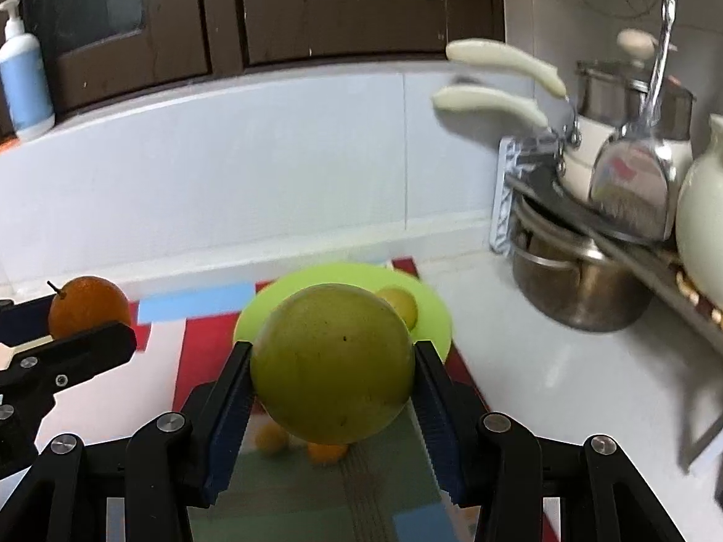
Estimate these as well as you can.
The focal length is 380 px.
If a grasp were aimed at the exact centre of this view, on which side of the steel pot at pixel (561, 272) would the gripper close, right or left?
Left.
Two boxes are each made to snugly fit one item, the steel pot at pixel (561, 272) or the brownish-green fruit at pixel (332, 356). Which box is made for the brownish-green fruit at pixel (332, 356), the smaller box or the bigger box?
The smaller box.
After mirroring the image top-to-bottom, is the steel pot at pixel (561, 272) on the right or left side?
Right.
